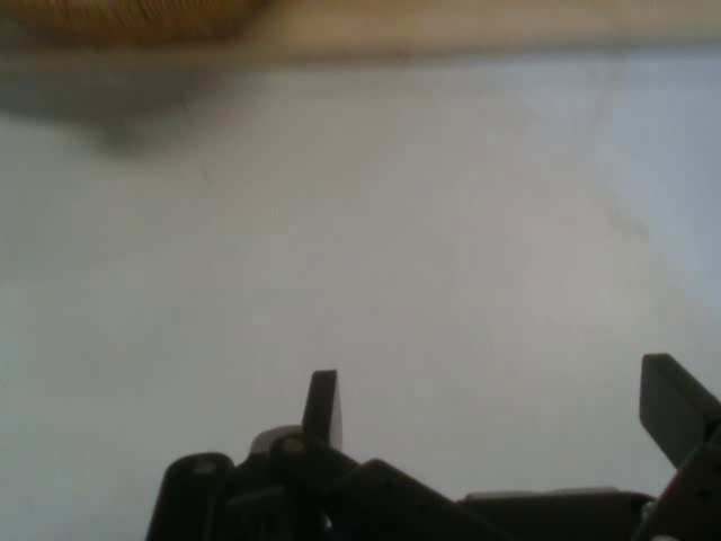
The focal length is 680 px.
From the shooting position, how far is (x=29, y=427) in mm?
346

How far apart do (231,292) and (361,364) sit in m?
0.08

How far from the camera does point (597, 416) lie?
0.34 m

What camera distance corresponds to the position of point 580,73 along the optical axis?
0.38 meters

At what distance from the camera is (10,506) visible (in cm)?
33.8

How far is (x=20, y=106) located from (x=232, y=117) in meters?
0.12

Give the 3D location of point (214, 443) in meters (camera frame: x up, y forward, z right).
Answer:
(-0.087, 0.343, -0.074)

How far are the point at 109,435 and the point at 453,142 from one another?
23.6 cm

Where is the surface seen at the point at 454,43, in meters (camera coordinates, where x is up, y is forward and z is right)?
(0.127, 0.384, 0.052)

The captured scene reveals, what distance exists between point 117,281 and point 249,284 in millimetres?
69

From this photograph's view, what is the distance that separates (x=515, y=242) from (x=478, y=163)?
0.05 metres

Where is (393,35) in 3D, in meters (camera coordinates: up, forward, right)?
(0.132, 0.384, 0.018)

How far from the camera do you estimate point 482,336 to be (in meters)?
0.35

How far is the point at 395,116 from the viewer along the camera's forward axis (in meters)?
0.38

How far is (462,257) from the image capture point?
1.184ft

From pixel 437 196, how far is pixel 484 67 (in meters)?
0.08

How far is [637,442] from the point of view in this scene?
0.34 metres

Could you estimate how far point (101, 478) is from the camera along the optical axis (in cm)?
34.1
